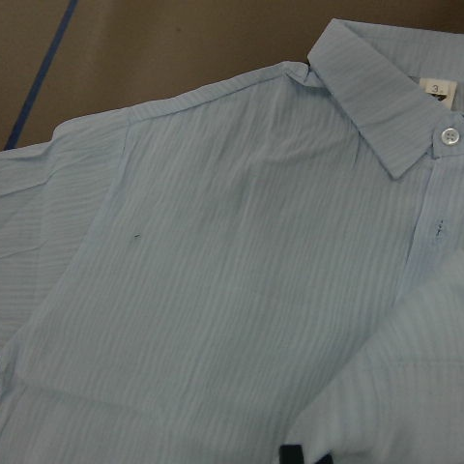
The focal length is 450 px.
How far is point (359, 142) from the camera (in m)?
0.321
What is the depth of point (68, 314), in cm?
33.8
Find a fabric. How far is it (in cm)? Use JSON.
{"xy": [182, 271], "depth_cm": 32.7}
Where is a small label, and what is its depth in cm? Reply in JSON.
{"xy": [442, 89], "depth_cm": 31.6}
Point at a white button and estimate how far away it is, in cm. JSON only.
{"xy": [450, 135], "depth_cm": 30.6}
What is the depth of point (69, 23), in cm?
41.2
